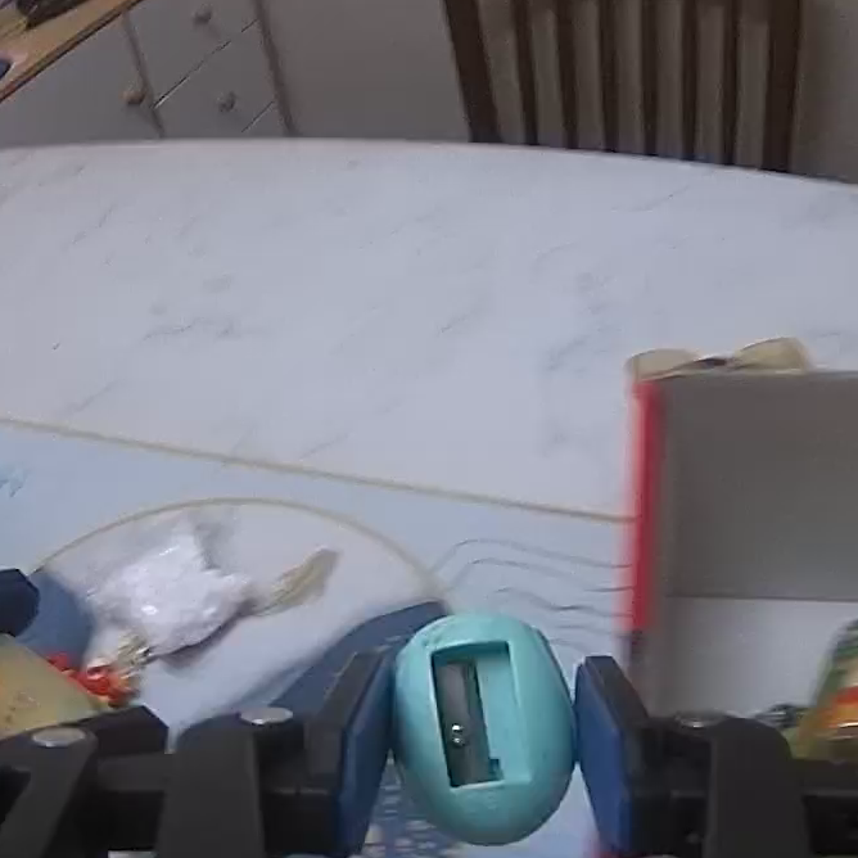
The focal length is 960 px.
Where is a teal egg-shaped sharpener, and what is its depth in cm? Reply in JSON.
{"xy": [483, 710], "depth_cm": 13.1}
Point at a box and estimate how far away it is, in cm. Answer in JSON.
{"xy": [804, 501], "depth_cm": 31.4}
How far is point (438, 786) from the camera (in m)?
0.125
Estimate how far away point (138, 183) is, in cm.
67.6
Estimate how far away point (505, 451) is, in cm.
42.9
